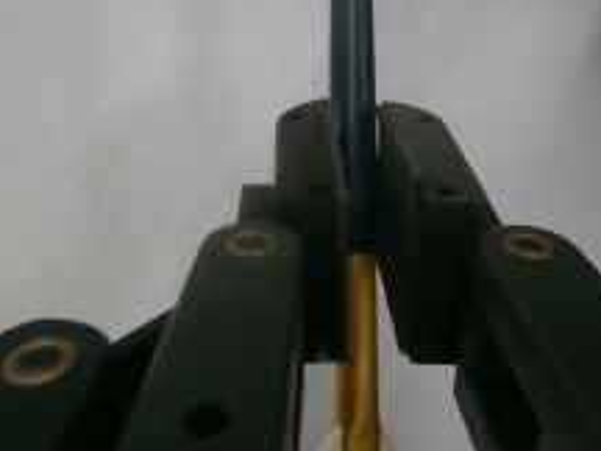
1. I want to know how far the gold ferrule at <360, 349> is from the camera.
Depth: 0.100 metres.
2. From where this photo was taken, how far away is the spot at pixel <555, 251>?
Maybe 0.078 metres.
3. Distance of the spot at pixel <468, 43> from camera < 0.4 metres? Reply YES or NO.
YES
4. Distance from camera to the spot at pixel <1, 101>: does it exceed 0.3 metres? Reply YES or NO.
NO
5. how far away is the spot at pixel <132, 4> from the camera in this shot
About 0.175 metres from the camera.
6. For this photo, is the spot at pixel <390, 43> or the spot at pixel <276, 349> closer to the camera?
Going with the spot at pixel <276, 349>.
7. Depth reading at the spot at pixel <552, 148>?
That's 0.182 metres.
8. Straight-line distance, the gold ferrule at <360, 349> to the spot at pixel <390, 43>?
0.115 metres
